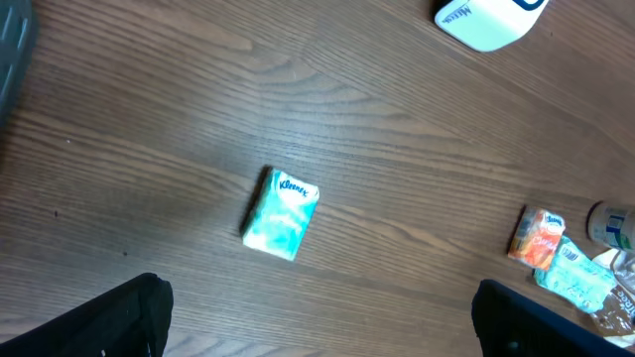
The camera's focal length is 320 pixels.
> Tell me whether the jaws would still fall short of the packet at column 541, row 226 once pushed 40 cm along their axis.
nope
> Compute the distance between the fingertips and the teal wipes pack at column 276, row 227. Give it in centimetres. Leave out the unit.
20.4
> Align with the packet at column 541, row 226: left or right?
right
